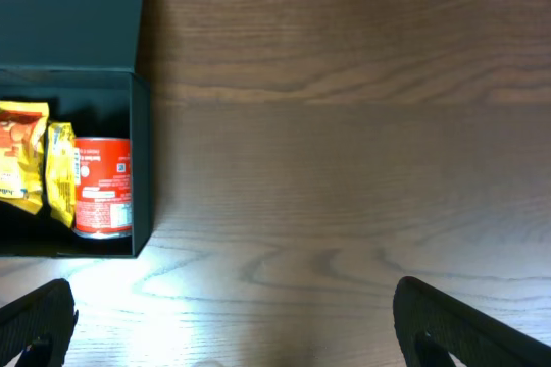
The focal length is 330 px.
Question: In the camera image, with column numbers increasing leftward, does the yellow packet at (60, 161) have a larger or smaller column number than the gripper?
Answer: Larger.

Question: In standard image coordinates, is the x value of the box at (17, 50) greater than half the image width?
Answer: No.

